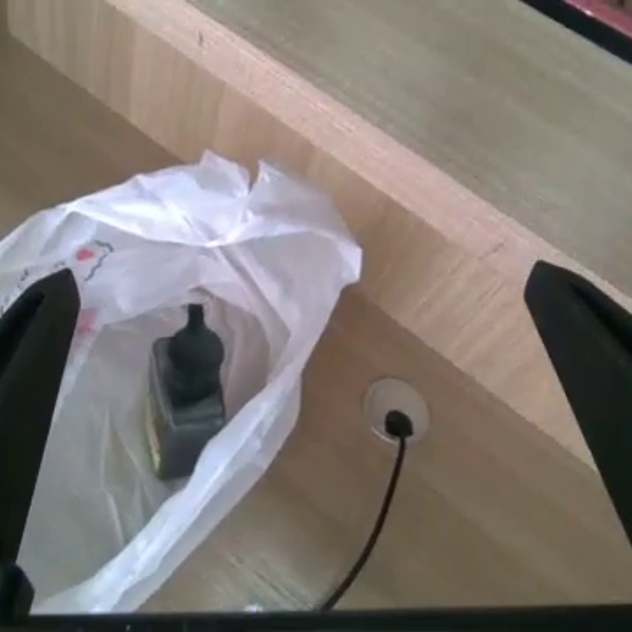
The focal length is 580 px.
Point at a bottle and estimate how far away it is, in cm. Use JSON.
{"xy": [188, 353], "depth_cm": 31.3}
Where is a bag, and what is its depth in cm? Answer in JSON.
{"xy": [281, 243], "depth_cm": 35.8}
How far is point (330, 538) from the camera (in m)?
0.407
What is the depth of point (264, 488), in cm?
41.7
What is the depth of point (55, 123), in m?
0.562
